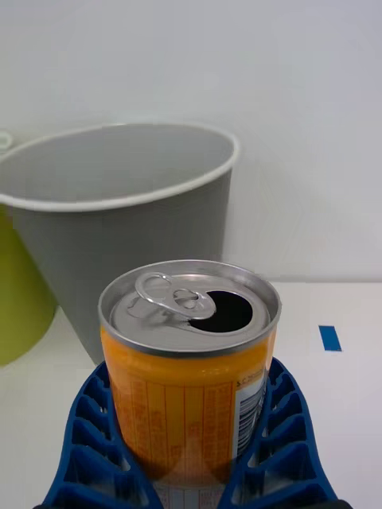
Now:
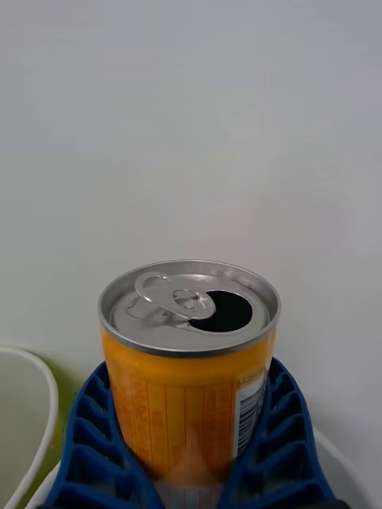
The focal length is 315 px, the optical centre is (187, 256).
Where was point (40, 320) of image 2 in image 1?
out of view
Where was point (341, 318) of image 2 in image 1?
[200, 40]
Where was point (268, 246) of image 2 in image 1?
out of view
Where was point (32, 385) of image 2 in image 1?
out of view
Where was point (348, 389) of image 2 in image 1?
[212, 101]
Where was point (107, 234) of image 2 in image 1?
out of view
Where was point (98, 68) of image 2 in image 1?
out of view
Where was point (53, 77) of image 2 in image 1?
out of view
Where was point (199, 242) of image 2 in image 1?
out of view
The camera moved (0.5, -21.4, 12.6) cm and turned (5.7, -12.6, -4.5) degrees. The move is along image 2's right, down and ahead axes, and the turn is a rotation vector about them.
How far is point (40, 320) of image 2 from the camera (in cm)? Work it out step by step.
In image 1: out of view, so can't triangulate
Depth ≈ 26.8 cm
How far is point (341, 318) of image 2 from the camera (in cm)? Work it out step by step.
In image 1: (200, 40)
Lens distortion: too large to triangulate
Depth ≈ 18.4 cm
